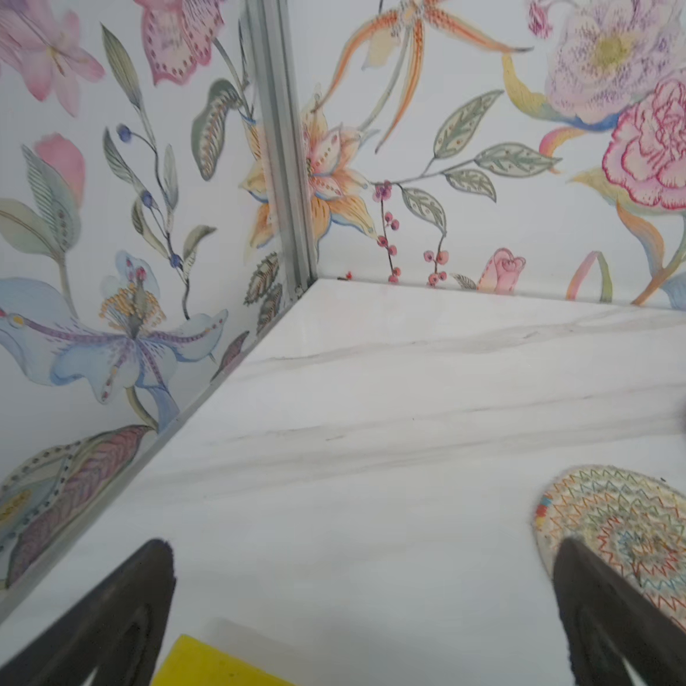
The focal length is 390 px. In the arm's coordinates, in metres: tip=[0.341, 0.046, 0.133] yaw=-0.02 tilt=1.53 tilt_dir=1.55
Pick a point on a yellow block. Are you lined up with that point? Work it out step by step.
Yellow block: pixel (199, 673)
Where the gripper would land if it went straight down: below the image
Error right in the image ≈ -0.068 m
Error up in the image ≈ 0.018 m
Image right, in the arm's axes = (cos(yaw), sin(yaw)) = (cos(-0.02), sin(-0.02)) = (1.000, -0.020)
Image up, in the arm's axes = (-sin(yaw), cos(yaw)) = (0.020, 1.000)
Move = error right × image right + error up × image up = -0.068 × (1.000, -0.020) + 0.018 × (0.020, 1.000) = (-0.068, 0.019) m
Goal = tip + move = (0.341, 0.046) + (-0.068, 0.019) = (0.273, 0.065) m
Length of the move = √((-0.068)² + 0.019²) = 0.071 m
Lined up (within 0.02 m)? 0.071 ≥ 0.02, so no
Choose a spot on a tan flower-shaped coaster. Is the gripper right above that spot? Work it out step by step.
Tan flower-shaped coaster: pixel (647, 529)
Where the gripper would land if it went straight down: below the image
Error right in the image ≈ 0.153 m
Error up in the image ≈ 0.084 m
Image right, in the arm's axes = (cos(yaw), sin(yaw)) = (cos(-0.02), sin(-0.02)) = (1.000, -0.020)
Image up, in the arm's axes = (-sin(yaw), cos(yaw)) = (0.020, 1.000)
Move = error right × image right + error up × image up = 0.153 × (1.000, -0.020) + 0.084 × (0.020, 1.000) = (0.155, 0.081) m
Goal = tip + move = (0.341, 0.046) + (0.155, 0.081) = (0.496, 0.127) m
Length of the move = √(0.155² + 0.081²) = 0.175 m
Lined up (within 0.02 m)? 0.175 ≥ 0.02, so no
